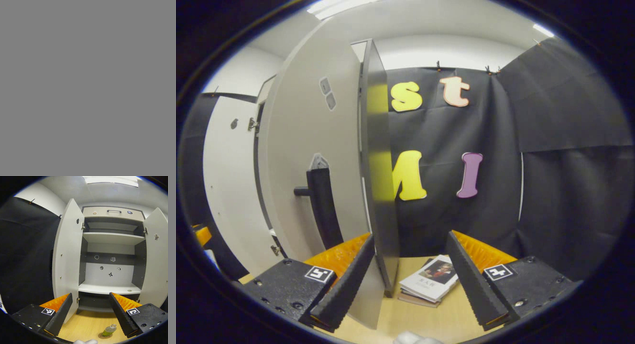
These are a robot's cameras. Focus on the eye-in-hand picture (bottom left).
Say the depth of the white cabinet seen at x=111, y=289. In cm, please. around 48.4 cm
The spot at pixel x=116, y=267 or the drawer seen at x=114, y=211, which one's closer? the drawer seen at x=114, y=211
When you look at this photo, can you tell me which of the two, the spot at pixel x=69, y=239 or the spot at pixel x=98, y=247, is positioned farther away from the camera that took it? the spot at pixel x=98, y=247
How far from the camera would you say the spot at pixel x=130, y=235 is (cm)? around 41.4 cm
Tell me the distance from the camera to the spot at pixel x=149, y=285. In cm, please. around 28.5 cm
Which sits closer to the camera, the spot at pixel x=152, y=270 or the spot at pixel x=92, y=267, in this frame? the spot at pixel x=152, y=270
Give the 3D distance separating the drawer seen at x=114, y=211 and the white cabinet seen at x=111, y=289. In cm, please. around 66.5 cm
Compute the norm of the vector from the spot at pixel x=149, y=285 to the spot at pixel x=116, y=267. In cm, please. around 37.8 cm
